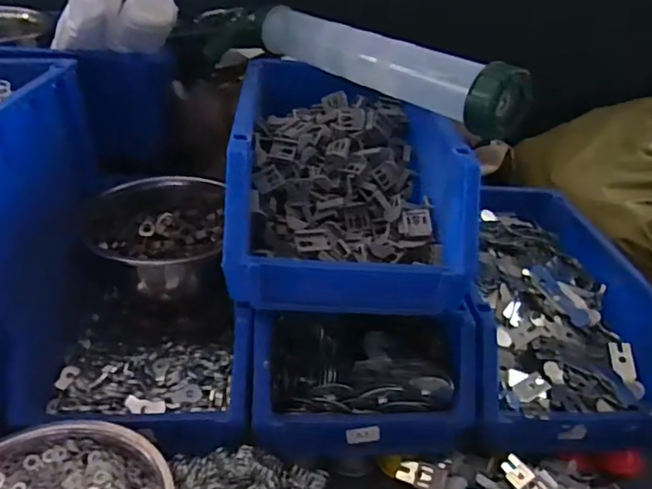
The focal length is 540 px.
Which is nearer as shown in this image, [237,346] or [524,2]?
[237,346]

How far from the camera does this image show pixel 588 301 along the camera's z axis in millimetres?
622

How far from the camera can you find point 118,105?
656 mm

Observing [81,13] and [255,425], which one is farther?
[81,13]

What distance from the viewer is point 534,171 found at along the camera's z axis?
85.2 cm

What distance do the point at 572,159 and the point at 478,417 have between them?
47.1 centimetres

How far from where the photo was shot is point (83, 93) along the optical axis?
63.1 cm

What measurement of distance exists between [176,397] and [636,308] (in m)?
0.468

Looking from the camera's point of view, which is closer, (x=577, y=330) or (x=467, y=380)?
(x=467, y=380)

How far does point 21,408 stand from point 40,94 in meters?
0.292

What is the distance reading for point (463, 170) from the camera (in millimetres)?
428

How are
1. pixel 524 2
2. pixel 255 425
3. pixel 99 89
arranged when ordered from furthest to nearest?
pixel 524 2, pixel 99 89, pixel 255 425

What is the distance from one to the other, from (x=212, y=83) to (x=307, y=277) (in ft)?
1.621

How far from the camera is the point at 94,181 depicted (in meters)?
0.657

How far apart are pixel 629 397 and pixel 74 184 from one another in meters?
0.623

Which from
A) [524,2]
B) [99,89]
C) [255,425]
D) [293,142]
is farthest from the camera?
[524,2]

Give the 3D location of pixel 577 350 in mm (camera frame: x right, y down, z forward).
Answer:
(266, 112, 571)

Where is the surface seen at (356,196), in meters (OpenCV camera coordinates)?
(0.031, -0.050, 0.556)

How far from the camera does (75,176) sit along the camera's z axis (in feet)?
2.014

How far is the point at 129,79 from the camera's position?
2.141 feet

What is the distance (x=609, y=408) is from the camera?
0.521 m

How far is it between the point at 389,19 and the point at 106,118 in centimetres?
50.4

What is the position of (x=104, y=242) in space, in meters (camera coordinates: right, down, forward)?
(-0.248, -0.002, 0.605)
